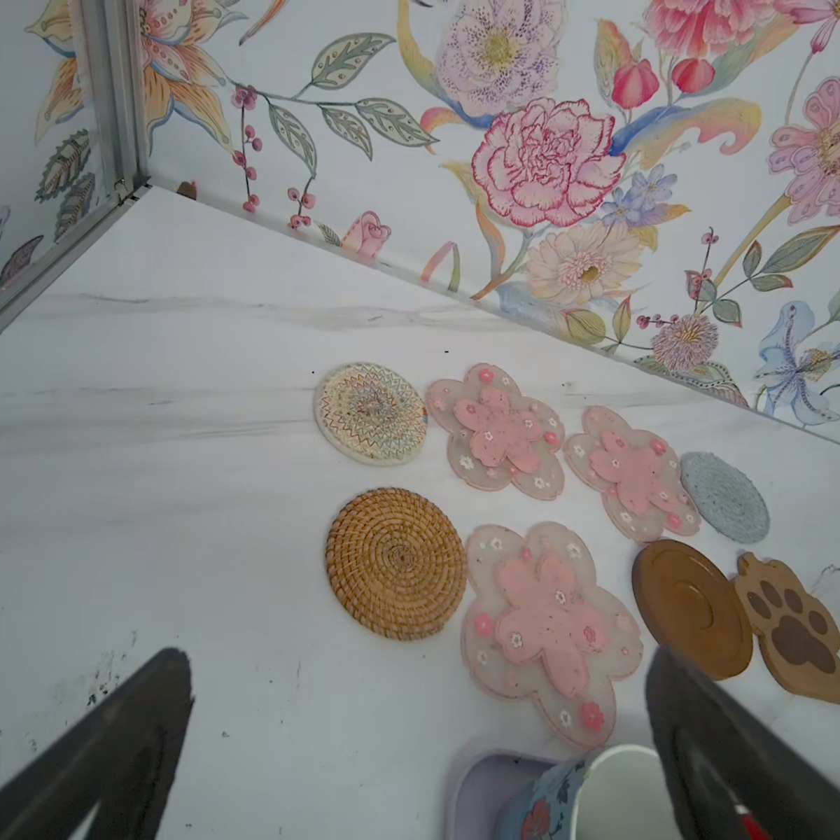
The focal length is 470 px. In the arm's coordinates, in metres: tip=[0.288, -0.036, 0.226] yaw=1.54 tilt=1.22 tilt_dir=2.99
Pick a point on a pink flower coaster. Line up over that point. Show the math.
Pink flower coaster: pixel (549, 631)
Going straight down, the gripper lands at: (283, 795)
Gap right in the image ≈ 0.180 m
Gap up in the image ≈ 0.095 m
Image right, in the arm's axes = (cos(yaw), sin(yaw)) = (cos(1.54), sin(1.54)) = (0.031, 1.000)
Image up, in the arm's axes = (-sin(yaw), cos(yaw)) = (-1.000, 0.031)
Move = gap right · image right + gap up · image up = 0.180 · (0.031, 1.000) + 0.095 · (-1.000, 0.031) = (-0.089, 0.183) m
Goal = tip + move = (0.288, -0.036) + (-0.089, 0.183) = (0.199, 0.147) m
Length of the move = √((-0.089)² + 0.183²) = 0.203 m
Lined up already (within 0.02 m)? 0.203 ≥ 0.02, so no
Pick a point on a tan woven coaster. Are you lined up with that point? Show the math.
Tan woven coaster: pixel (395, 547)
Going straight down, the gripper lands at: (283, 795)
Gap right in the image ≈ 0.057 m
Gap up in the image ≈ 0.139 m
Image right, in the arm's axes = (cos(yaw), sin(yaw)) = (cos(1.54), sin(1.54)) = (0.031, 1.000)
Image up, in the arm's axes = (-sin(yaw), cos(yaw)) = (-1.000, 0.031)
Move = gap right · image right + gap up · image up = 0.057 · (0.031, 1.000) + 0.139 · (-1.000, 0.031) = (-0.137, 0.061) m
Goal = tip + move = (0.288, -0.036) + (-0.137, 0.061) = (0.151, 0.025) m
Length of the move = √((-0.137)² + 0.061²) = 0.150 m
Lined up (within 0.02 m)? 0.150 ≥ 0.02, so no
